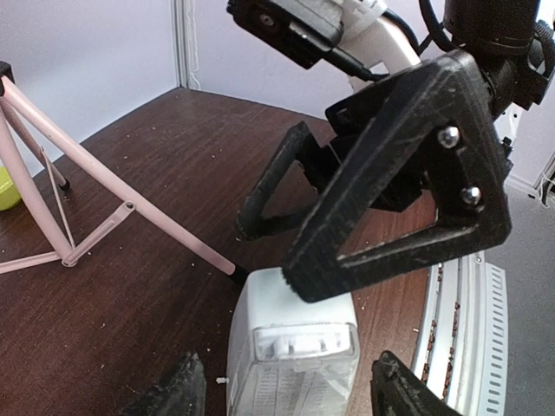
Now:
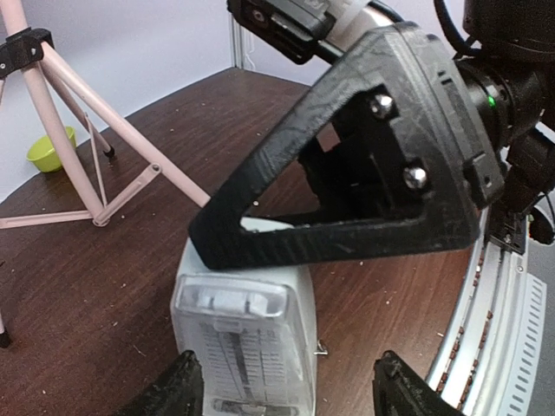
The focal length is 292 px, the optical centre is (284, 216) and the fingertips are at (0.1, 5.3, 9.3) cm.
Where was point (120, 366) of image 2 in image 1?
[117, 408]
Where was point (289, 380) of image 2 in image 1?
[329, 401]
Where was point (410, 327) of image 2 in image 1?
[387, 327]
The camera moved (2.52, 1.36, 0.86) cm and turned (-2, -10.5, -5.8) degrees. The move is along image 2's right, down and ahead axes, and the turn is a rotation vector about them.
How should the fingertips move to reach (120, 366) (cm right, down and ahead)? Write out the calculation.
Match in image 1: (117, 408)
Lens distortion: too large to triangulate
Estimated depth: about 23.1 cm
Right of the camera: about -16.1 cm
Down from the camera: about 14.7 cm
Offset = (right, down, depth) - fingertips = (-16.1, 14.7, 23.1) - (0.1, 5.3, 9.3) = (-16.2, 9.4, 13.8) cm
Between the fingers? no
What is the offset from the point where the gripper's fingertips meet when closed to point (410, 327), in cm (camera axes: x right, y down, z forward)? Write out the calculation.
Match in image 1: (387, 327)
Lens distortion: too large to triangulate
Estimated depth: about 26.6 cm
Right of the camera: about 12.9 cm
Down from the camera: about 11.3 cm
Offset = (right, down, depth) - fingertips = (12.9, 11.3, 26.6) - (0.1, 5.3, 9.3) = (12.8, 6.0, 17.3) cm
Between the fingers? no
